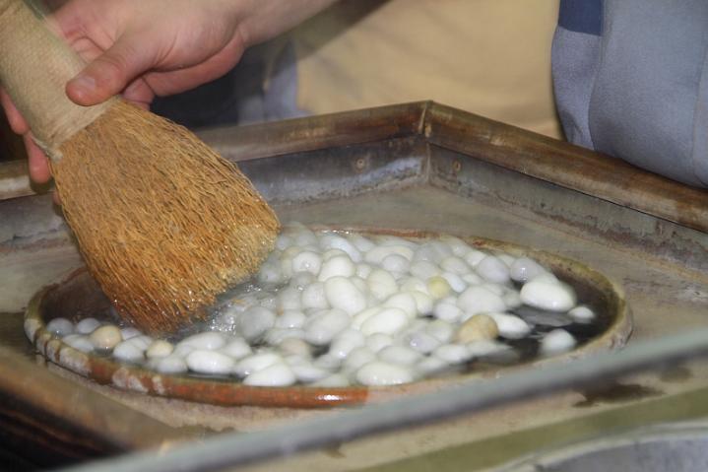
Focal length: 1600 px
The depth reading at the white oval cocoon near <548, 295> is 92.8 centimeters.
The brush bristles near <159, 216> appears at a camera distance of 92.3 centimeters.
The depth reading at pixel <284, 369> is 83.7 centimeters.
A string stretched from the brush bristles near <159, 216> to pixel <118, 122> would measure 6.5 centimeters.
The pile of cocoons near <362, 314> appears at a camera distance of 90.2 centimeters.
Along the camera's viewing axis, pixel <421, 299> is 92.7 centimeters out.
